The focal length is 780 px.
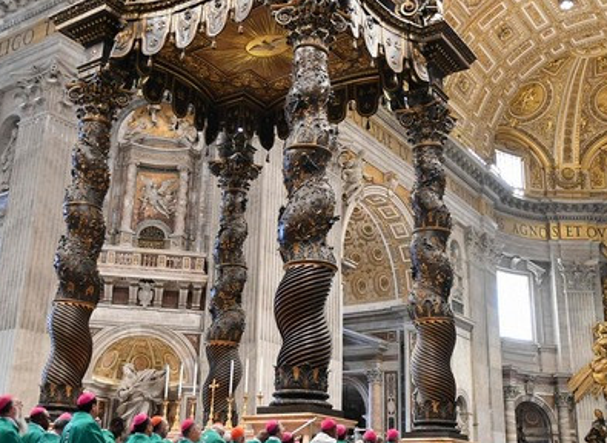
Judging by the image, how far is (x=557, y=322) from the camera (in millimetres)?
22848

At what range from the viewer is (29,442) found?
427 centimetres

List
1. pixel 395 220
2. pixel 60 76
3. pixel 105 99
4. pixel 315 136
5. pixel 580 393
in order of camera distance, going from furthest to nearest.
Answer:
pixel 580 393
pixel 395 220
pixel 60 76
pixel 105 99
pixel 315 136

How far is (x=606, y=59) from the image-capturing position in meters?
22.9

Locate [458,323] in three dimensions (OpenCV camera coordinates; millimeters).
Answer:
(3611, 2387, 18560)

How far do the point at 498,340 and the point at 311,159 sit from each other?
15933 millimetres

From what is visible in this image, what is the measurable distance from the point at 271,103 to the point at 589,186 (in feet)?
60.0

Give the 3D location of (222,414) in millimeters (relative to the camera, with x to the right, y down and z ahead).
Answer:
(-784, 1847, 7451)

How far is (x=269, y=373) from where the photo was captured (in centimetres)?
1169

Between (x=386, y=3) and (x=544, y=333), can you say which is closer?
(x=386, y=3)

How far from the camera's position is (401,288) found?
705 inches

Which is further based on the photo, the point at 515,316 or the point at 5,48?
the point at 515,316

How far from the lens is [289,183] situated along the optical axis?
5.51 meters

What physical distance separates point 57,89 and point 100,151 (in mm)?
6418

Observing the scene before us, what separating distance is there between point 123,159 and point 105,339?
326cm

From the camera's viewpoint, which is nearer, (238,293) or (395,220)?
(238,293)

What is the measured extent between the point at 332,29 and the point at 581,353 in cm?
1907

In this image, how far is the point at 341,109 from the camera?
7.91 meters

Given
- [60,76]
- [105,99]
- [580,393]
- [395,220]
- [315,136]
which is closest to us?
[315,136]

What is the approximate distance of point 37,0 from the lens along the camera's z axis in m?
13.4

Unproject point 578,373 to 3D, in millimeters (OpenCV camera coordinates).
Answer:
(7481, 4127, 21916)

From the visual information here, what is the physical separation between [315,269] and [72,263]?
223cm

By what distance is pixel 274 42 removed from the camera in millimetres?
7114
